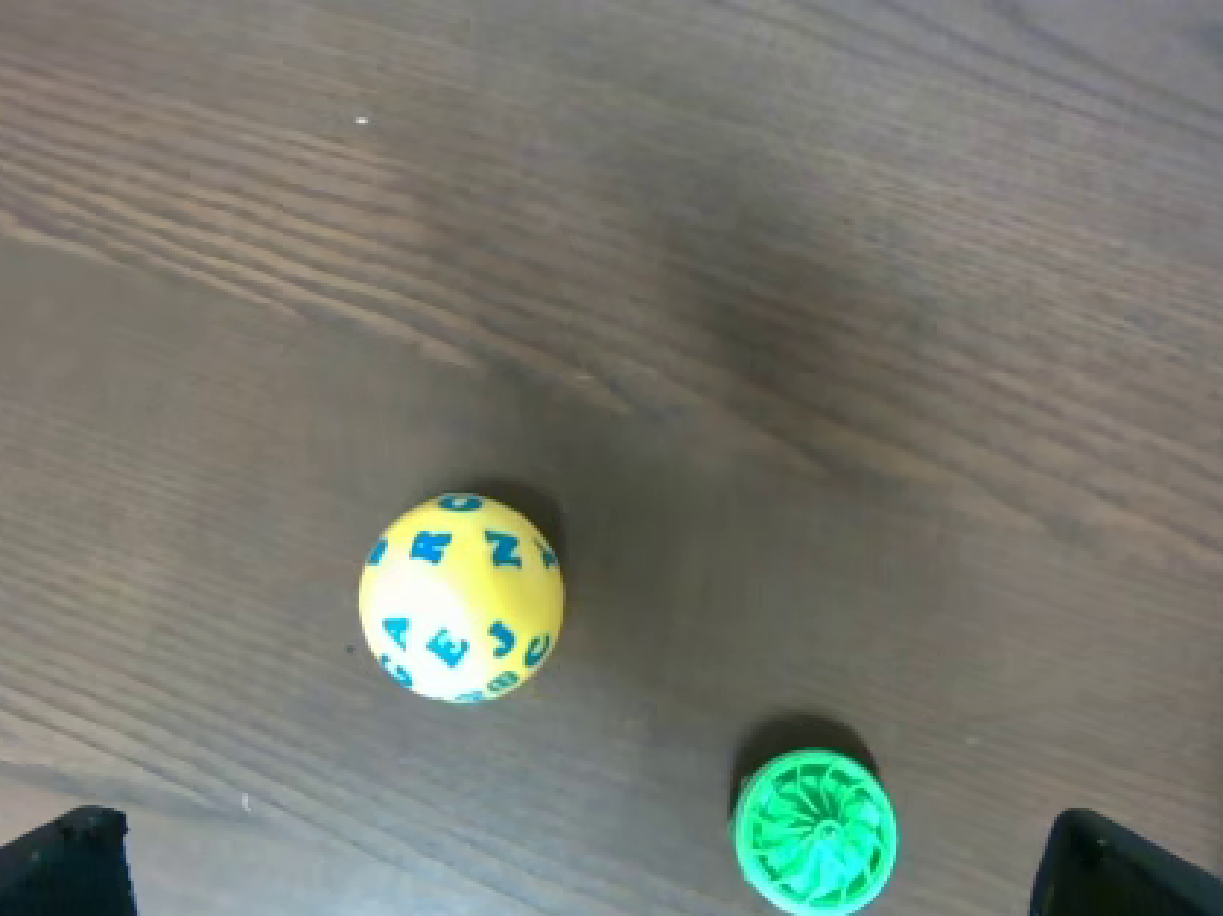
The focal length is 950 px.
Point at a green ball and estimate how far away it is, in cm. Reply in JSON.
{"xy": [815, 832], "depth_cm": 29.9}
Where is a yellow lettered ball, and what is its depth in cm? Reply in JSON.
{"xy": [462, 596], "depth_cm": 28.0}
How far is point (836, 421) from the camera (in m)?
0.364
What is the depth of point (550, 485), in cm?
35.6
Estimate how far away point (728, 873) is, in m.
0.321
